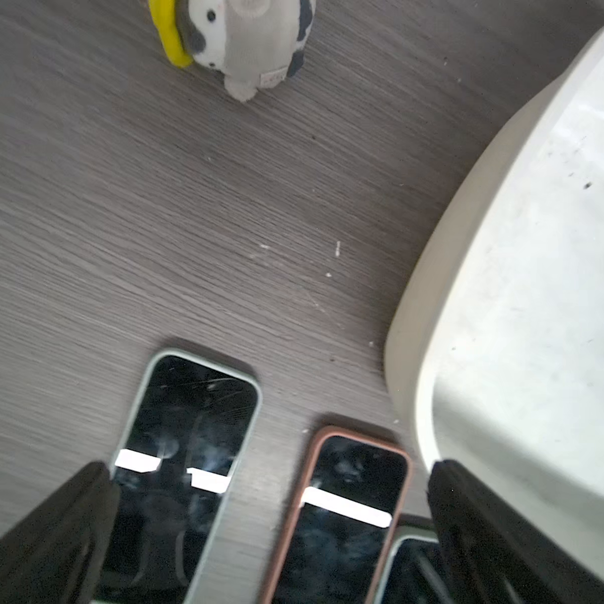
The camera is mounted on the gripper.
| TCP to the phone @ [345, 508] along tool axis | 3.2 inches |
| the phone @ [345, 508] horizontal offset from tool tip | right by 2.3 inches |
